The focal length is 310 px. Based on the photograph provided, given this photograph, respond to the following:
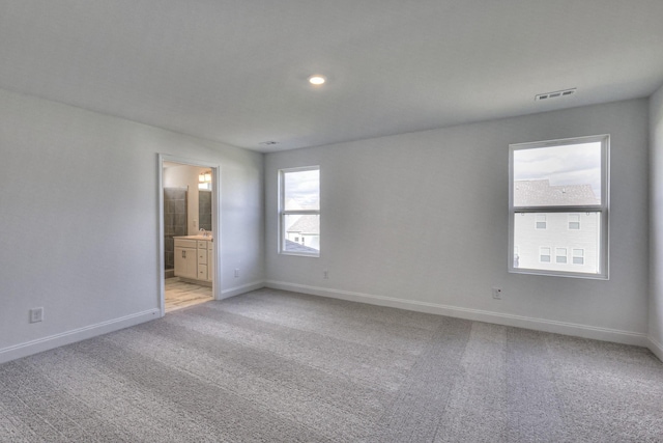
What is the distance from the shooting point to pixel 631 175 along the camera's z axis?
299 cm

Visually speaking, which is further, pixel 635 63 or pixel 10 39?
pixel 635 63

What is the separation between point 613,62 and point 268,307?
428 cm

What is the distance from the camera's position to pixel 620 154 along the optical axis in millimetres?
3035

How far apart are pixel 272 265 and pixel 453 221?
3097 millimetres

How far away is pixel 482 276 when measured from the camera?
146 inches

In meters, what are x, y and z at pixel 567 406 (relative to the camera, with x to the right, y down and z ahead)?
(1.58, 1.24, 2.06)

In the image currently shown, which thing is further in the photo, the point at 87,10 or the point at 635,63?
the point at 635,63

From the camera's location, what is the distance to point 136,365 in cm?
261

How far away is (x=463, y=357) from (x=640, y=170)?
2.48m

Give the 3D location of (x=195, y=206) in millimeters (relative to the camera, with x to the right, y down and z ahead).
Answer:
(-2829, -301, 6398)

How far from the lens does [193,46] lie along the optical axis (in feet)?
6.62

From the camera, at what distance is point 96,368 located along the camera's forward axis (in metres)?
2.56

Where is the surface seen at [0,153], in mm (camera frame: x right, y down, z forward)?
(-2868, -592, 2670)

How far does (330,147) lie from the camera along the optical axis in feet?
15.7

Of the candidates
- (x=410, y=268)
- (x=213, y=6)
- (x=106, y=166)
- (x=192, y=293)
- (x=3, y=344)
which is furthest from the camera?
(x=192, y=293)

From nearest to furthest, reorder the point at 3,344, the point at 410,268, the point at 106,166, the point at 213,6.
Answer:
the point at 213,6, the point at 3,344, the point at 106,166, the point at 410,268

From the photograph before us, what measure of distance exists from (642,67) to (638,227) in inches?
59.1

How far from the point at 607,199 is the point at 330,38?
10.4ft

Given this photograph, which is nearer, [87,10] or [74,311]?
[87,10]

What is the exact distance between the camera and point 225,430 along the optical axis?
6.00ft

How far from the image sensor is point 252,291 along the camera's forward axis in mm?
5199

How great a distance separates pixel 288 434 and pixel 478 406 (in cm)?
126
